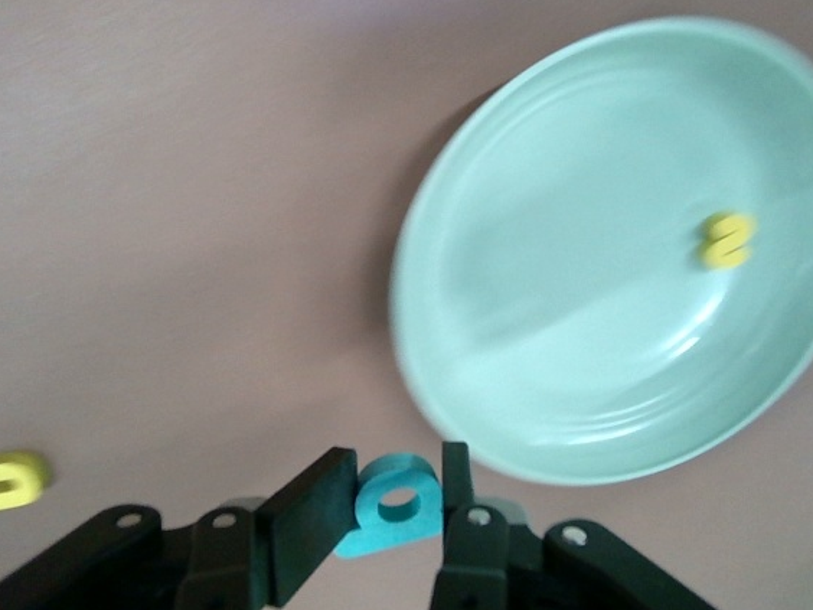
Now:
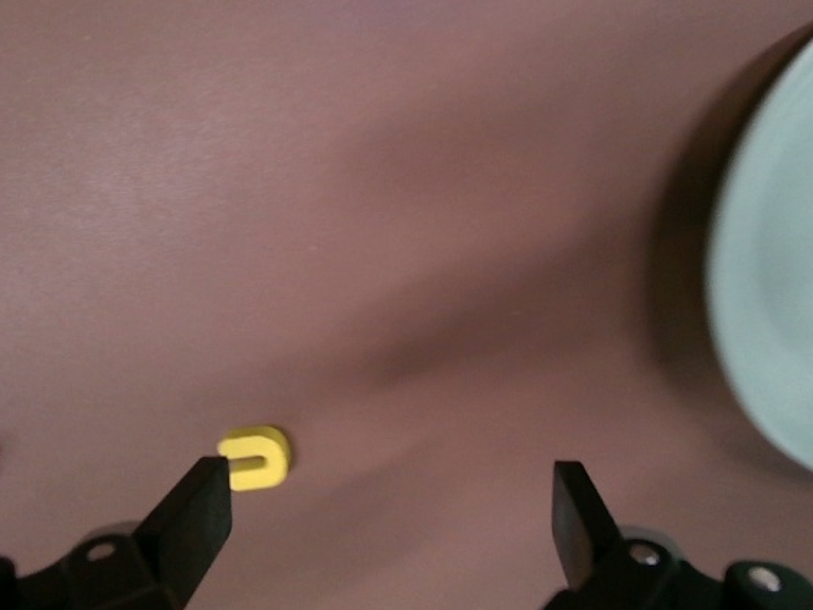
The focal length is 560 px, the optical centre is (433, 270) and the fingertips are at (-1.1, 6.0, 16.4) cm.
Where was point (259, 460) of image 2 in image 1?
[12, 484]
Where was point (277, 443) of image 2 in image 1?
[30, 467]
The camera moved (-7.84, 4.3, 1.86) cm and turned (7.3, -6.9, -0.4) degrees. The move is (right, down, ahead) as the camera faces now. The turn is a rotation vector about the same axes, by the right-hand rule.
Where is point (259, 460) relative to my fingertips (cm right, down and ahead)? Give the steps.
Match in image 1: (12, 484)
Lens distortion: small
With the camera's turn undone = (12, 484) rotated by (-7.3, 6.9, 0.4) degrees = (88, 546)
Parallax in x = 88 − 259 = -171 px
Pixels from centre = 88 − 433 = -345 px
Depth = (focal length × move right − pixels from centre × move ahead) ÷ parallax = (560 × (-7.84) − (-345) × 1.86) ÷ (-171) = (-4390.4 − (-641.7)) ÷ (-171) = -3748.7 ÷ (-171) = 21.9 cm
Right of the camera = (x − centre x) × depth ÷ focal length = (259 − 433) × 21.9 ÷ 560 = -6.8 cm
Down from the camera = (y − centre y) × depth ÷ focal length = (460 − 270) × 21.9 ÷ 560 = 7.4 cm
From the fingertips = (right, down, depth) − fingertips = (-6.8, 7.4, 21.9) − (-1.1, 6.0, 16.4) = (-5.7, 1.4, 5.5) cm
Between the fingers? no
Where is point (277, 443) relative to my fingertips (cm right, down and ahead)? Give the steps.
Match in image 1: (30, 467)
Lens distortion: small
With the camera's turn undone = (30, 467) rotated by (-7.3, 6.9, 0.4) degrees = (106, 530)
Parallax in x = 106 − 277 = -171 px
Pixels from centre = 106 − 433 = -327 px
Depth = (focal length × move right − pixels from centre × move ahead) ÷ parallax = (560 × (-7.84) − (-327) × 1.86) ÷ (-171) = (-4390.4 − (-608.22)) ÷ (-171) = -3782.18 ÷ (-171) = 22.1 cm
Right of the camera = (x − centre x) × depth ÷ focal length = (277 − 433) × 22.1 ÷ 560 = -6.2 cm
Down from the camera = (y − centre y) × depth ÷ focal length = (443 − 270) × 22.1 ÷ 560 = 6.8 cm
From the fingertips = (right, down, depth) − fingertips = (-6.2, 6.8, 22.1) − (-1.1, 6.0, 16.4) = (-5.1, 0.8, 5.7) cm
Between the fingers? no
